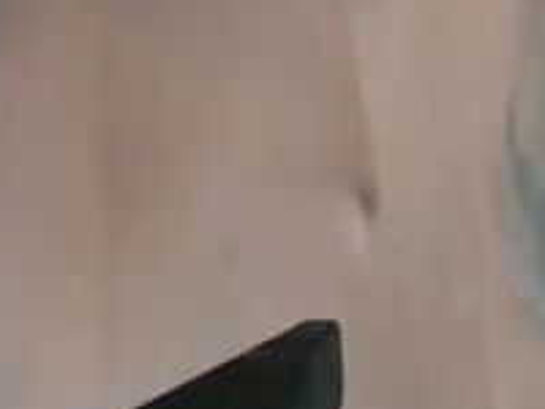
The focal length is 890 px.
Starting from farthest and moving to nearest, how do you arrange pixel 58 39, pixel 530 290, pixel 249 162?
pixel 58 39 → pixel 249 162 → pixel 530 290

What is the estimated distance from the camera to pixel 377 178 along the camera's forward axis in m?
0.164

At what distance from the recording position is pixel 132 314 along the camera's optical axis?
159 millimetres

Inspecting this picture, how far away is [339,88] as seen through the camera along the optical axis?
0.174m

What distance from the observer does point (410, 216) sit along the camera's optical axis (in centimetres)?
15.9

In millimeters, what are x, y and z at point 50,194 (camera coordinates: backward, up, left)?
(-172, 2, 38)

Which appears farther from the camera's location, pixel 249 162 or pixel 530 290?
pixel 249 162

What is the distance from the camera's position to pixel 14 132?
18.0cm

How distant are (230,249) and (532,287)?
5.3 cm

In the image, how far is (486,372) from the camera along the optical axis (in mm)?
143

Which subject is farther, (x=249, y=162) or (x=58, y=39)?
(x=58, y=39)

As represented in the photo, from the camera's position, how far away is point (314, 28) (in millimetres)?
182

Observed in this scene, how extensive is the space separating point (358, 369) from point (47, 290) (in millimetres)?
54

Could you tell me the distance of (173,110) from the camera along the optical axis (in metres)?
0.178

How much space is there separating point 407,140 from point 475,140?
13 millimetres

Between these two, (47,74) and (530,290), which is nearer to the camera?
(530,290)

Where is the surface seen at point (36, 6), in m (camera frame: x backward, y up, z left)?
(-0.195, 0.040, 0.045)

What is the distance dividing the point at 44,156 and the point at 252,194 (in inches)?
1.53

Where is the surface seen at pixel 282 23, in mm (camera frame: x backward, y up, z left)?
(-184, 37, -3)

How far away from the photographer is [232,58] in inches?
7.14

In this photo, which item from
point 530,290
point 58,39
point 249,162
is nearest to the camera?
point 530,290

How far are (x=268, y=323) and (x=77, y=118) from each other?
5.6cm
